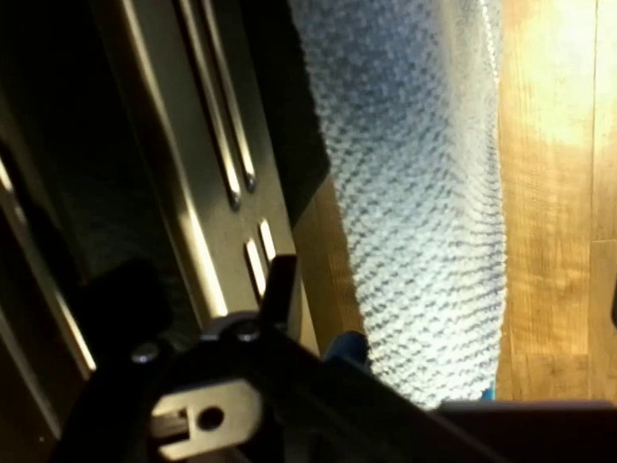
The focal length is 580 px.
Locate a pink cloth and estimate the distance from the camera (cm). No pink cloth in this image.
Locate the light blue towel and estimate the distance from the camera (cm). [408, 207], 15.7 cm
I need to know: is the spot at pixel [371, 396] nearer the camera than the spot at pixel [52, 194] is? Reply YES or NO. YES.
